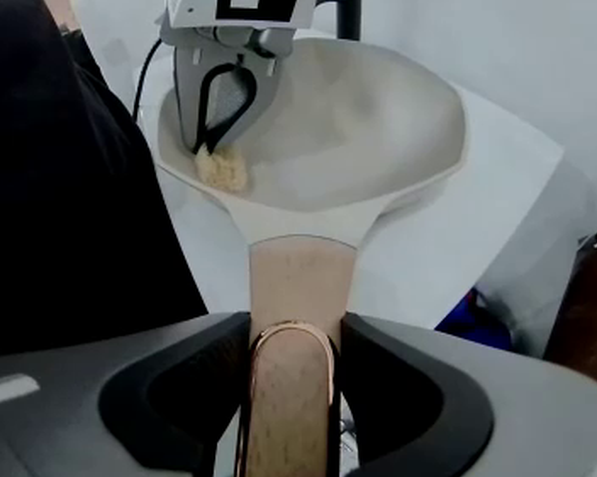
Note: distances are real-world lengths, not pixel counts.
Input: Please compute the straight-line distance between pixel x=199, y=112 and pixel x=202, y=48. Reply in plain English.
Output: distance from pixel x=199, y=112 to pixel x=202, y=48 is roughly 5.8 cm
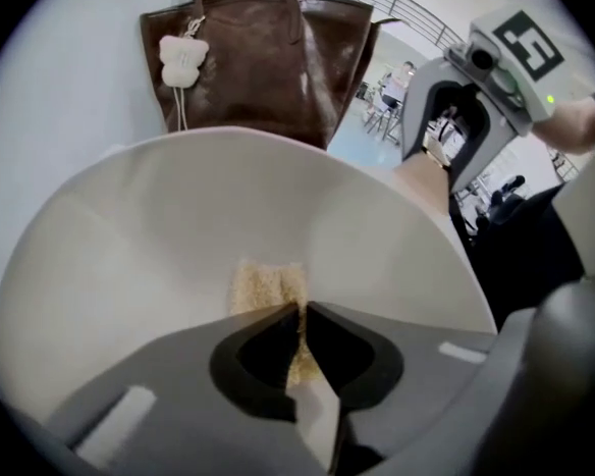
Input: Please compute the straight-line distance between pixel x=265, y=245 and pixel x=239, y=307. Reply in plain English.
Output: distance from pixel x=265, y=245 to pixel x=239, y=307 is roughly 5.4 cm
